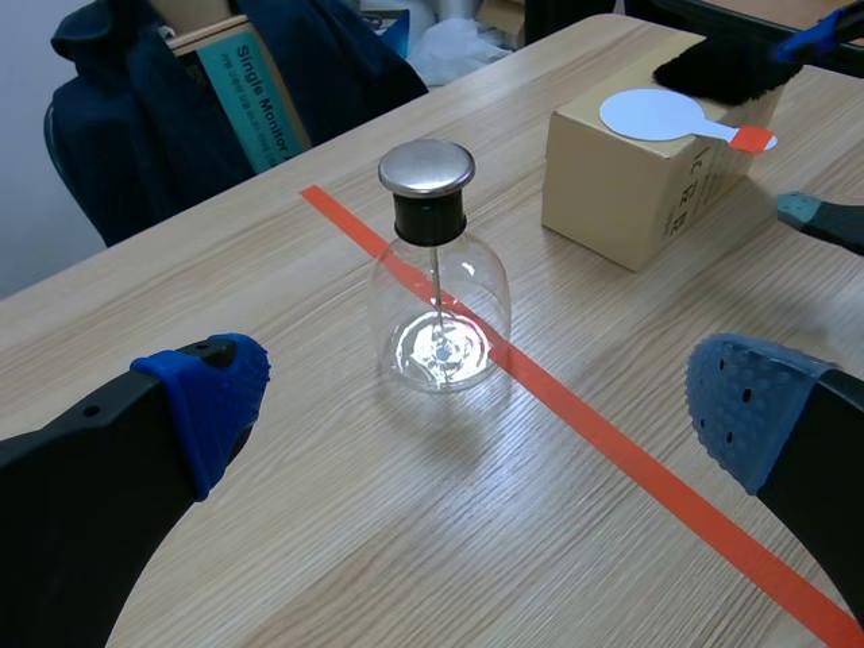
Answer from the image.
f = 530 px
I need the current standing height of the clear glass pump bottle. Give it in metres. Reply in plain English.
It stands 0.153 m high.

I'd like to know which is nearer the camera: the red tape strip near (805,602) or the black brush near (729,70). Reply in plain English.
It's the red tape strip.

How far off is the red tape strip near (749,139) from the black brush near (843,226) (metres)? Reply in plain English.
Estimated: 0.077 m.

